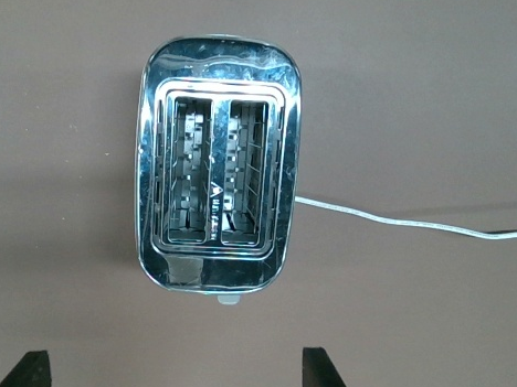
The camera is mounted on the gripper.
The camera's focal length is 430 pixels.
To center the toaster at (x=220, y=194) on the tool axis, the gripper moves 3 centimeters to the right and 4 centimeters up.
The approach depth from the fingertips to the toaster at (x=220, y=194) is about 26 centimeters.
